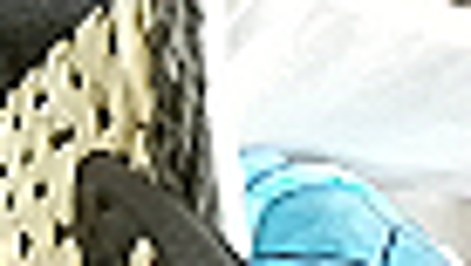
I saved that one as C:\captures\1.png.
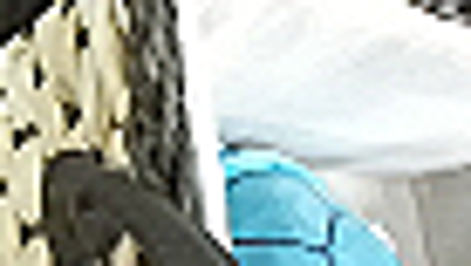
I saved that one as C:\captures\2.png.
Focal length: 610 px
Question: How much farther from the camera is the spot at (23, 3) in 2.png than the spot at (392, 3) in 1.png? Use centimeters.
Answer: 16 centimeters

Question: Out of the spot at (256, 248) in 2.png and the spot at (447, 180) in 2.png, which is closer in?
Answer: The spot at (256, 248) in 2.png

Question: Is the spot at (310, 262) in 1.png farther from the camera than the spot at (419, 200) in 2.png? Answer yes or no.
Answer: No

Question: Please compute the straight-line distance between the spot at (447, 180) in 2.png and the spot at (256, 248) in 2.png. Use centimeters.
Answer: 23 centimeters

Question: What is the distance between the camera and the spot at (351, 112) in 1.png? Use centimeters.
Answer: 29 centimeters

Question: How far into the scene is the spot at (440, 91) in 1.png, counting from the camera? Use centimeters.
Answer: 28 centimeters

